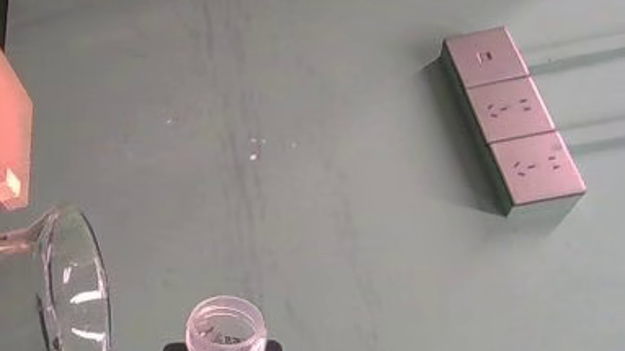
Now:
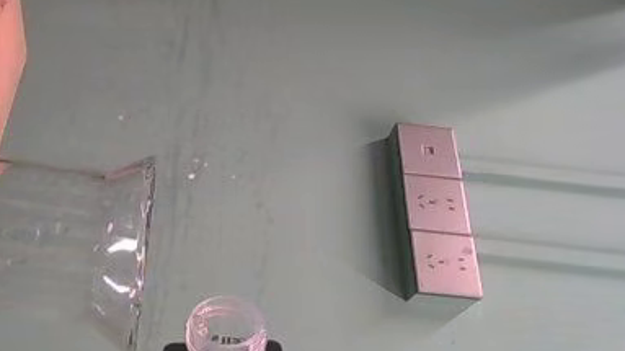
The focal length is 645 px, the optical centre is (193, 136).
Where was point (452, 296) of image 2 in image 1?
[553, 198]
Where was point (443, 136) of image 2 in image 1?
[497, 37]
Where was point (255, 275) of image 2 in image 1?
[342, 234]
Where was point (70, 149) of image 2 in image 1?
[130, 166]
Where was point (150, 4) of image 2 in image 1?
[166, 2]
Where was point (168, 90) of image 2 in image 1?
[207, 80]
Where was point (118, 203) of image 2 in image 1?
[21, 266]
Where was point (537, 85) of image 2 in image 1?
out of view
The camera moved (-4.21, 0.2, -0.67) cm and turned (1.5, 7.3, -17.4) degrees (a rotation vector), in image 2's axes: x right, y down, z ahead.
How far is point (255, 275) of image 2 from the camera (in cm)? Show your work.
Match in image 1: (342, 234)
Lens distortion: small
Corrected for the turn = (342, 234) rotated by (-1.5, -7.3, 17.4) degrees = (221, 277)
Parallax in x = 221 − 255 = -34 px
Pixels from centre = 221 − 193 = 28 px
Depth = (focal length × move right − pixels from centre × move ahead) ÷ parallax = (645 × (-4.21) − 28 × (-0.67)) ÷ (-34) = (-2715.45 − (-18.76)) ÷ (-34) = -2696.69 ÷ (-34) = 79.3 cm
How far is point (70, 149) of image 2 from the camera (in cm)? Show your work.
Match in image 1: (130, 166)
Lens distortion: small
Corrected for the turn = (130, 166) rotated by (-1.5, -7.3, 17.4) degrees = (38, 150)
Parallax in x = 38 − 70 = -32 px
Pixels from centre = 38 − 193 = -155 px
Depth = (focal length × move right − pixels from centre × move ahead) ÷ parallax = (645 × (-4.21) − (-155) × (-0.67)) ÷ (-32) = (-2715.45 − 103.85) ÷ (-32) = -2819.3 ÷ (-32) = 88.1 cm
